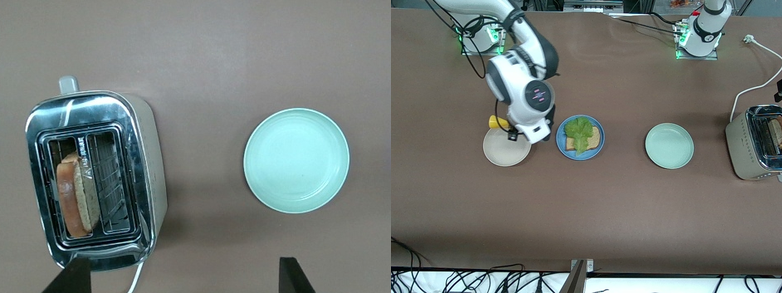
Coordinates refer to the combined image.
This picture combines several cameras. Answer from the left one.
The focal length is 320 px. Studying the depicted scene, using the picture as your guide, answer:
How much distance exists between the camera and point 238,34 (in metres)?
0.58

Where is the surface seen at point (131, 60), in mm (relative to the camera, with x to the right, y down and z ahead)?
(-117, -157, 593)

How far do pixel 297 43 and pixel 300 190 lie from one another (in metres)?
0.28

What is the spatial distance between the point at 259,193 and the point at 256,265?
0.494 feet

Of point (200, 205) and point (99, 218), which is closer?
point (99, 218)

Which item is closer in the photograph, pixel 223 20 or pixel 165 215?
pixel 223 20

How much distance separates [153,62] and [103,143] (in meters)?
0.21

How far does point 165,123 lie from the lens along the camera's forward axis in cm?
60.6

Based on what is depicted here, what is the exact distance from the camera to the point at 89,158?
435 mm

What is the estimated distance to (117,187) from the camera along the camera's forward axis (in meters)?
0.48

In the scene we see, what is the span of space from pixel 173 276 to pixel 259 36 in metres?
0.49

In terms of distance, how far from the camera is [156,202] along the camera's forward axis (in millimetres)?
485

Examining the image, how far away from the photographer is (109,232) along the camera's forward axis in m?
0.45

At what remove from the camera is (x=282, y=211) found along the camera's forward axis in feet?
1.98

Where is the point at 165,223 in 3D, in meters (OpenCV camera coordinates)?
(-0.058, 0.150, 0.629)

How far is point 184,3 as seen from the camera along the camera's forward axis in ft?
1.90

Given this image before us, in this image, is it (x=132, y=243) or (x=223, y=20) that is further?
(x=223, y=20)
